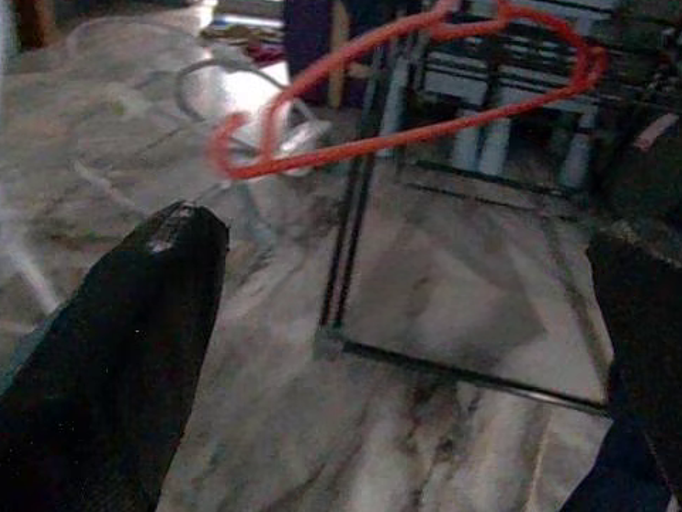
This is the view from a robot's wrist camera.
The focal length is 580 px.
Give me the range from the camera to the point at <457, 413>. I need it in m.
0.954 m
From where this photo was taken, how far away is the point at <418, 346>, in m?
1.064 m
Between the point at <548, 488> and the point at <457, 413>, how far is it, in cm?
17.1 cm
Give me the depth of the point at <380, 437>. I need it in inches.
35.7 in
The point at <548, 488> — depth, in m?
0.869 m
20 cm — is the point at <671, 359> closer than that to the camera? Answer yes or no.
yes
